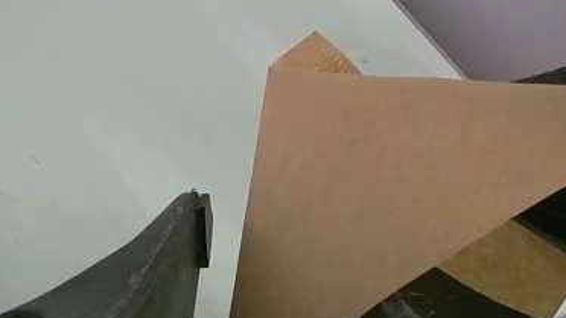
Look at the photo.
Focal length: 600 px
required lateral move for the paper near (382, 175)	right
